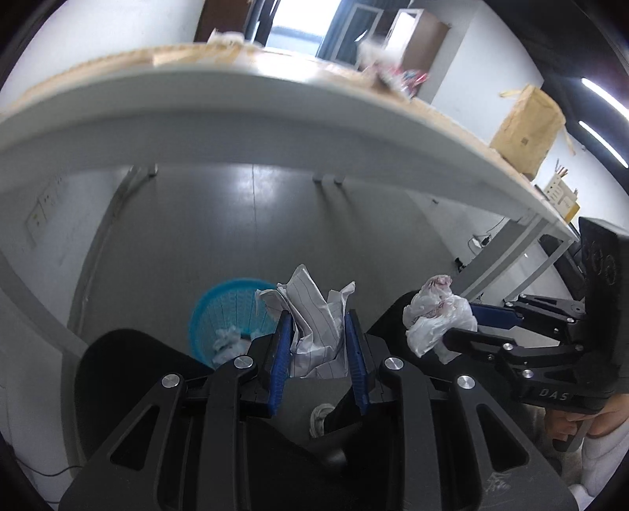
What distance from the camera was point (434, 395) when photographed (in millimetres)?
64

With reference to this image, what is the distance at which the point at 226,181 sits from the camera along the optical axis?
1200 millimetres

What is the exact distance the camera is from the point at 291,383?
0.66m

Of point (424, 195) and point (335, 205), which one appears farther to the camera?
point (424, 195)

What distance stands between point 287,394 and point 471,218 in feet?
7.69

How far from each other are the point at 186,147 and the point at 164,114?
2.5 cm

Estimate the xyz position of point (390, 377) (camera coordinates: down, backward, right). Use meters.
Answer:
(0.039, -0.072, 0.025)

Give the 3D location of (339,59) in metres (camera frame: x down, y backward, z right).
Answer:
(-2.665, -2.381, 0.298)

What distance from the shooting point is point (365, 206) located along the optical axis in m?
1.45

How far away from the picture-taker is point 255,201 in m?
1.16

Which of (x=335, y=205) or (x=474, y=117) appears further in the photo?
(x=474, y=117)

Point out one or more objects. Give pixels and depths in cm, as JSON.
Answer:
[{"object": "table", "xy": [235, 105], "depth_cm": 9.6}]

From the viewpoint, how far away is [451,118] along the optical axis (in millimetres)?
2038

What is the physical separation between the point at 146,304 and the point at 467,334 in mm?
853

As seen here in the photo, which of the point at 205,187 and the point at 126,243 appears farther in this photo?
the point at 205,187

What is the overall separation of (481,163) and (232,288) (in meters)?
0.55

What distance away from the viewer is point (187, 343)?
63.3 centimetres

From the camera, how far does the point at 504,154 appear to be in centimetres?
60.6
